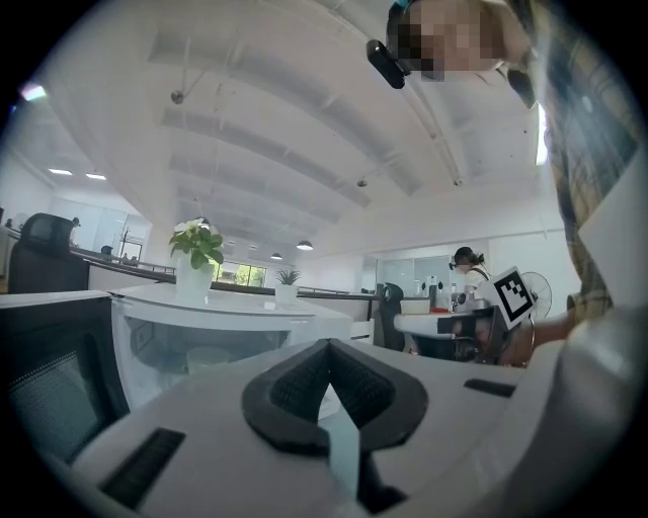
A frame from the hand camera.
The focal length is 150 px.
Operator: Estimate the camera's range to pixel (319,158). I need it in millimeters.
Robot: about 2929 millimeters
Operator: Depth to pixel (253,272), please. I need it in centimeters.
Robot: about 545.4 centimeters
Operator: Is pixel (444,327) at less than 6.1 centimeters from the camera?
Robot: no
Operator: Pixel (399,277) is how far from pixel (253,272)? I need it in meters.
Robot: about 5.298 meters
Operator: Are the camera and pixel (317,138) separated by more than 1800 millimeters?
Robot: yes
